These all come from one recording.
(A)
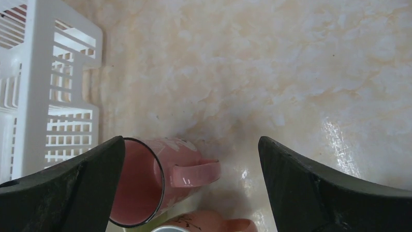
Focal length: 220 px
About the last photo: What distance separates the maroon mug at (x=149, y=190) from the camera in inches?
approx. 11.3 in
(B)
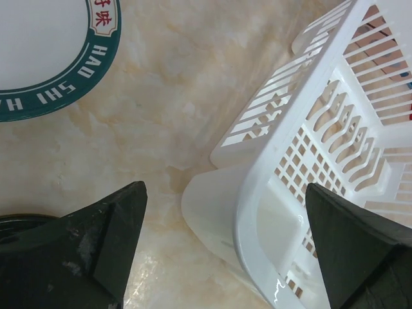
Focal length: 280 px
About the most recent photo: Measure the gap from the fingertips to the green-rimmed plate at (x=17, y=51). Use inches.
approx. 8.3 in
